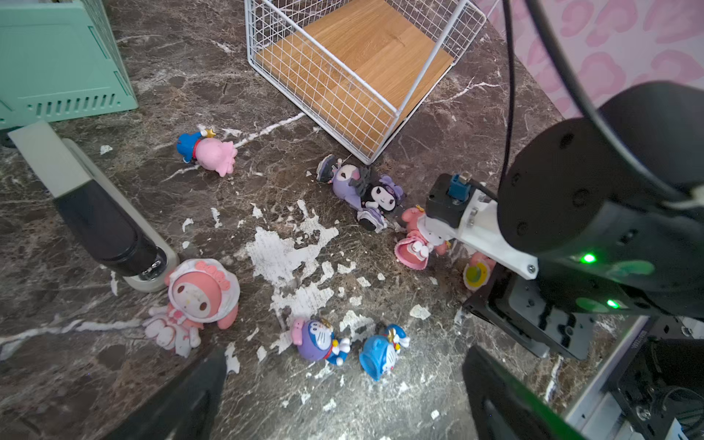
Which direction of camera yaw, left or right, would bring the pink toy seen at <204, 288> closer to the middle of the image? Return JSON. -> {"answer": "left"}
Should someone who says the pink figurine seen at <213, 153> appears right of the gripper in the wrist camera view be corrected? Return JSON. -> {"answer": "yes"}
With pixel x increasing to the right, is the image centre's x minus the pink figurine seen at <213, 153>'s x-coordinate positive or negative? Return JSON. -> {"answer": "positive"}
